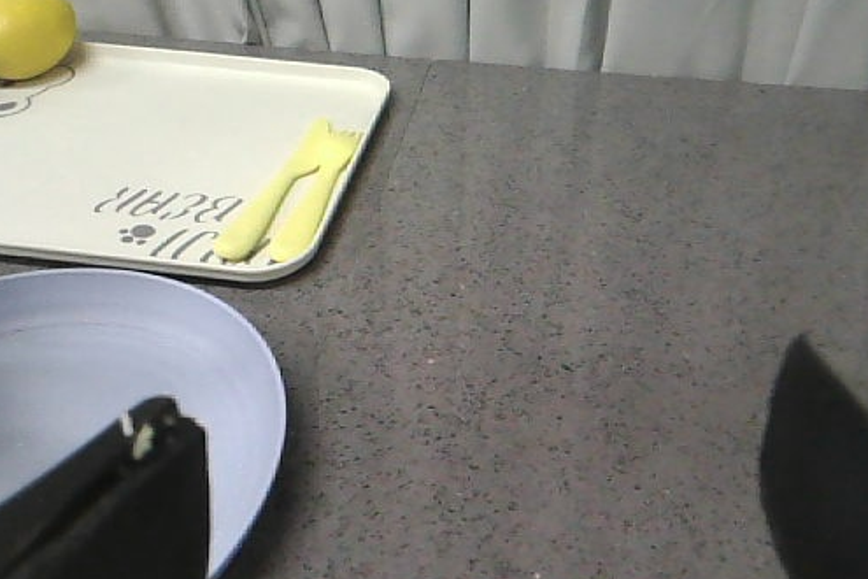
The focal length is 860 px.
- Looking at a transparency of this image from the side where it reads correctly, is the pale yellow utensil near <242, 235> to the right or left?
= left
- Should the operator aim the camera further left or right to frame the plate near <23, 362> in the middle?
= left
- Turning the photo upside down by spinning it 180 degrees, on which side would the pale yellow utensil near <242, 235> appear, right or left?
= right
